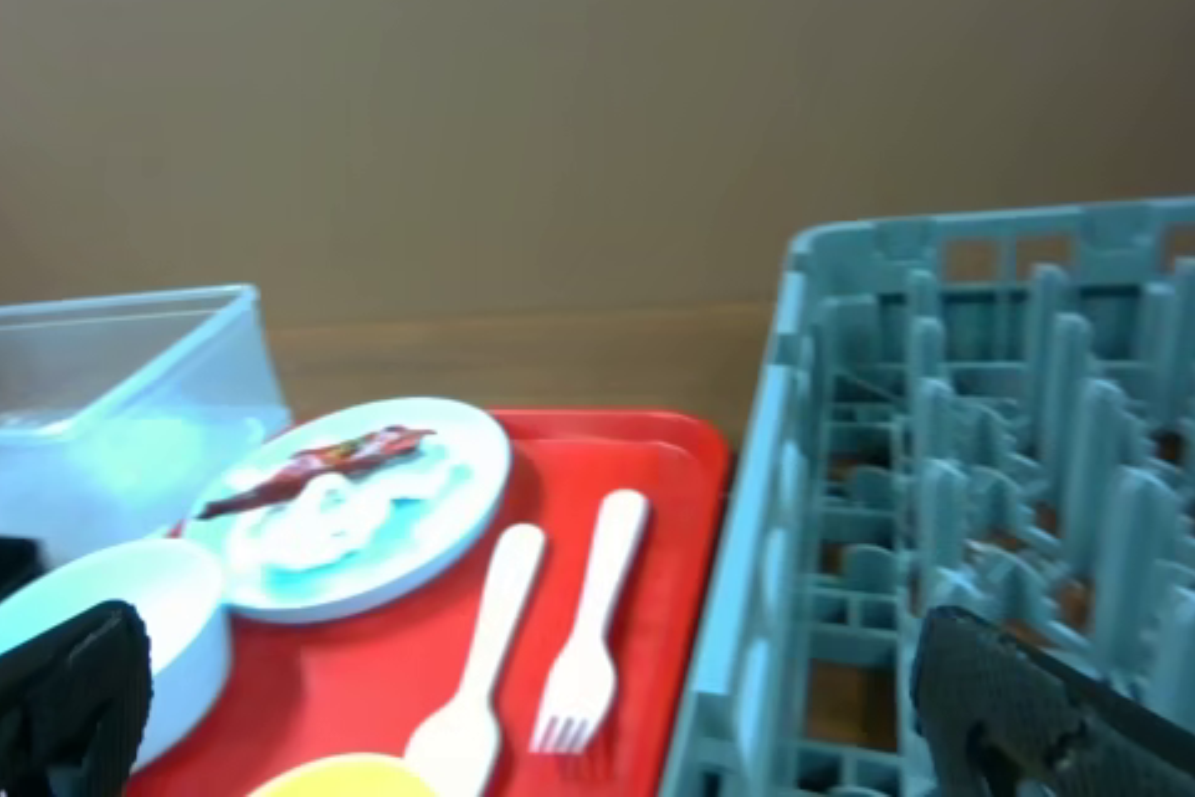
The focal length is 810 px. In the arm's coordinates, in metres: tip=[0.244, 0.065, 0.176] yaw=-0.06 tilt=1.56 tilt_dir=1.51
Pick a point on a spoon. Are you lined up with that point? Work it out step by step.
Spoon: pixel (485, 651)
Where the gripper would land if it went straight down: below the picture
Error right in the picture ~ -0.056 m
Error up in the picture ~ 0.182 m
Picture right, in the arm's axes = (cos(yaw), sin(yaw)) = (cos(-0.06), sin(-0.06)) = (0.998, -0.060)
Picture up, in the arm's axes = (-sin(yaw), cos(yaw)) = (0.060, 0.998)
Move = error right * picture right + error up * picture up = -0.056 * (0.998, -0.060) + 0.182 * (0.060, 0.998) = (-0.045, 0.185) m
Target = tip + move = (0.244, 0.065) + (-0.045, 0.185) = (0.199, 0.250) m
Distance to move = sqrt((-0.045)**2 + 0.185**2) = 0.190 m
Lined up (within 0.02 m)? 0.190 >= 0.02, so no
